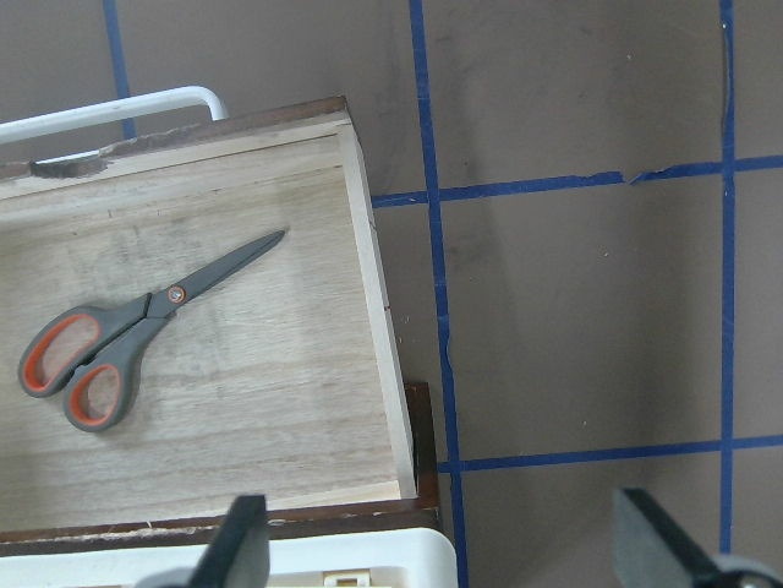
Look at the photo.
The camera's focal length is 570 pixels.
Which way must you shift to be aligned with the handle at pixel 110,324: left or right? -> Left
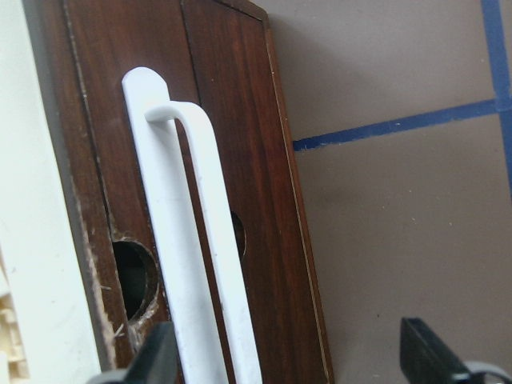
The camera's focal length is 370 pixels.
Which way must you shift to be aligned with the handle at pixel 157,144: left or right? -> Left
